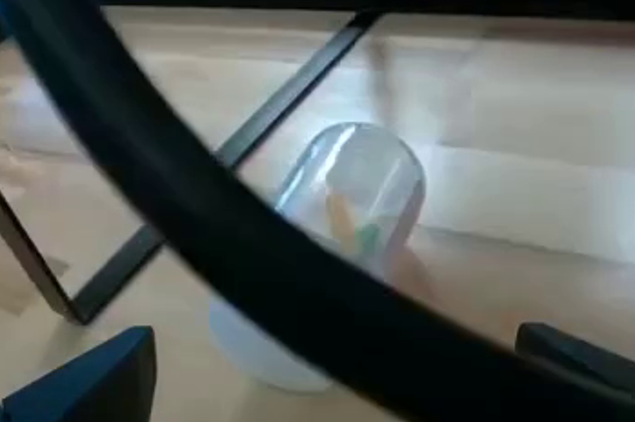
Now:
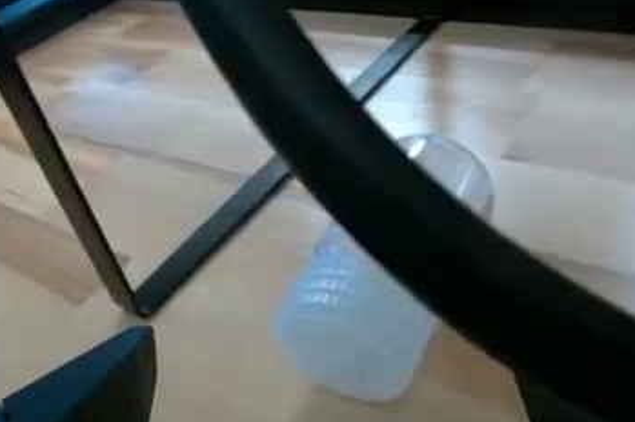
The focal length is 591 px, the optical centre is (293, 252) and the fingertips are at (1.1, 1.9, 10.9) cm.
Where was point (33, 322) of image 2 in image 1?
out of view
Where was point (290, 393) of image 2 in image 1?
[230, 390]
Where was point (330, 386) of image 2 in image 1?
[270, 381]
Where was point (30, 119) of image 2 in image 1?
out of view
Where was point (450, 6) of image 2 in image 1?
out of view
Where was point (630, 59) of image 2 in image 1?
[567, 42]
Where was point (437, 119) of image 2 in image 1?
[377, 108]
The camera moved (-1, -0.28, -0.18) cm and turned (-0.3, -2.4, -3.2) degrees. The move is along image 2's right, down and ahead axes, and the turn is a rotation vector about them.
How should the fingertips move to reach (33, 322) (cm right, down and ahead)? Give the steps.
In image 1: out of view, so can't triangulate
Depth by eye ≈ 17.6 cm
Right of the camera = (x - centre x) · depth / focal length = (33 - 293) · 17.6 / 591 = -7.7 cm
Down from the camera = (y - centre y) · depth / focal length = (322 - 252) · 17.6 / 591 = 2.1 cm
Offset = (right, down, depth) - fingertips = (-7.7, 2.1, 17.6) - (1.1, 1.9, 10.9) = (-8.8, 0.2, 6.7) cm
Between the fingers? no
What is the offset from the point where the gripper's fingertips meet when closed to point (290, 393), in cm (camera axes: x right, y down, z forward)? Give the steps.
In image 1: (230, 390)
Lens distortion: small
Without the rotation = (230, 390) rotated by (0.3, 2.4, 3.2) degrees = (248, 383)
Parallax in x = 248 - 290 = -42 px
Pixels from centre = 248 - 293 = -45 px
Depth = (focal length · move right - pixels from centre · move ahead) / parallax = (591 · (-1) - (-45) · (-0.18)) / (-42) = (-591 - 8.1) / (-42) = -599.1 / (-42) = 14.3 cm
Right of the camera = (x - centre x) · depth / focal length = (290 - 293) · 14.3 / 591 = -0.1 cm
Down from the camera = (y - centre y) · depth / focal length = (393 - 252) · 14.3 / 591 = 3.4 cm
Offset = (right, down, depth) - fingertips = (-0.1, 3.4, 14.3) - (1.1, 1.9, 10.9) = (-1.2, 1.5, 3.4) cm
Between the fingers? no
